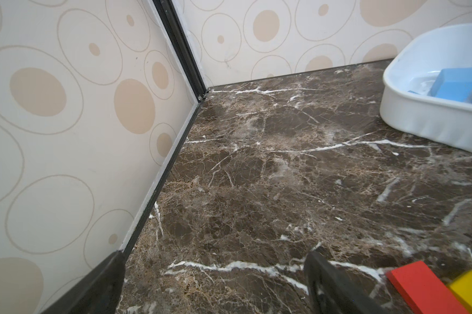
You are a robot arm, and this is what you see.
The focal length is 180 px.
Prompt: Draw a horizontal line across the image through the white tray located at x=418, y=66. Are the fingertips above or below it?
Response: below

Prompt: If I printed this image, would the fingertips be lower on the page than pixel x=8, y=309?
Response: no

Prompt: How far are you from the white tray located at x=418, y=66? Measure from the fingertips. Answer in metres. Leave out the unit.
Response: 0.409

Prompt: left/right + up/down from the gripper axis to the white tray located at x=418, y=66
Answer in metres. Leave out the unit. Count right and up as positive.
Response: (0.316, 0.084)

